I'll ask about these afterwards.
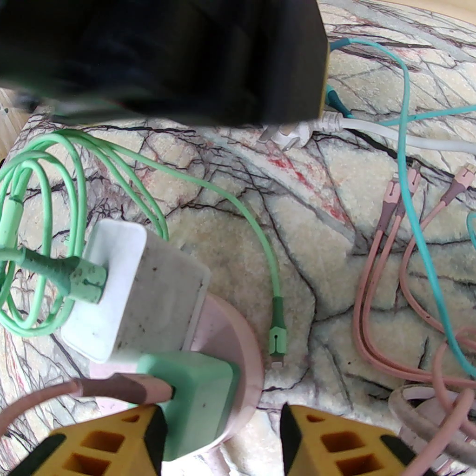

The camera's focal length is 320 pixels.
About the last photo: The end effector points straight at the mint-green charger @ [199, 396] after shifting 0.4in left and 0.3in down.
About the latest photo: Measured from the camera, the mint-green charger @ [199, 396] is 3.8in away.
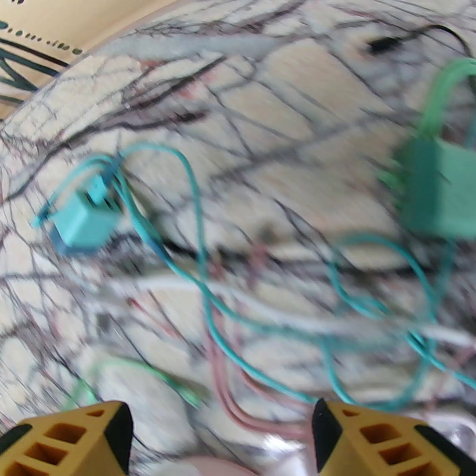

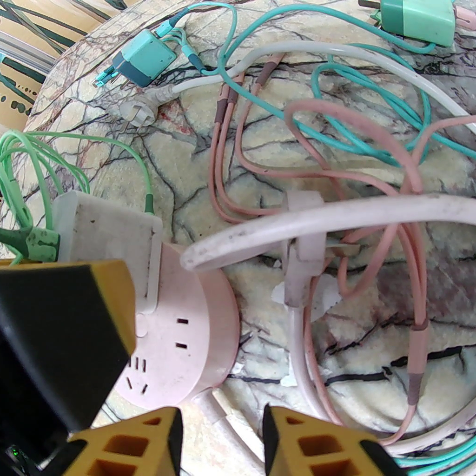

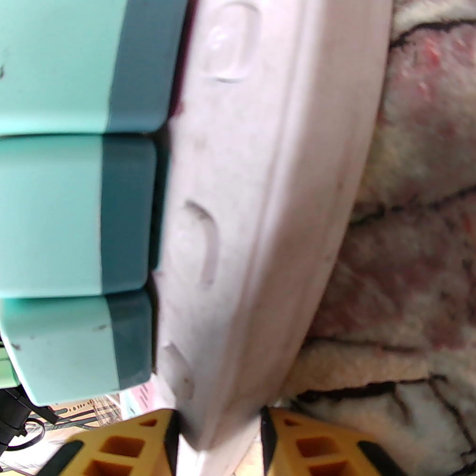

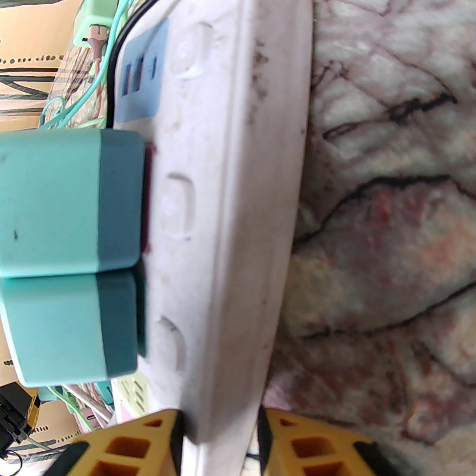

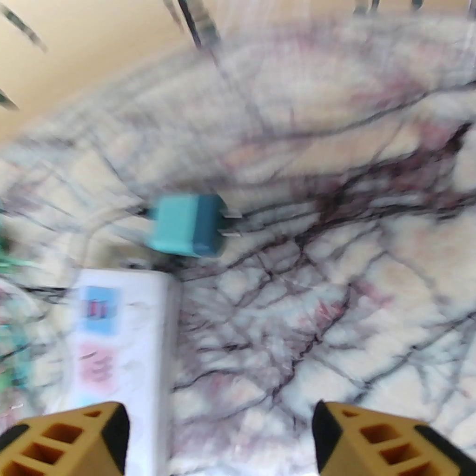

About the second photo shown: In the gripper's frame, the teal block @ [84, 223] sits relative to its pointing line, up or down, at 0.2in up.
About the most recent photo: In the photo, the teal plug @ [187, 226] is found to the left of the gripper.
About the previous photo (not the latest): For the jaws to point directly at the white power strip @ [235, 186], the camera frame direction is up.
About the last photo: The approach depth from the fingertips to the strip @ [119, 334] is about 3.5in.
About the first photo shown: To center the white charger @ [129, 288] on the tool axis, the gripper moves 1.4in left and 0.9in up.
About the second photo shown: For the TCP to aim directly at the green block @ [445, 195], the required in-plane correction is 3.6in right and 2.1in up.
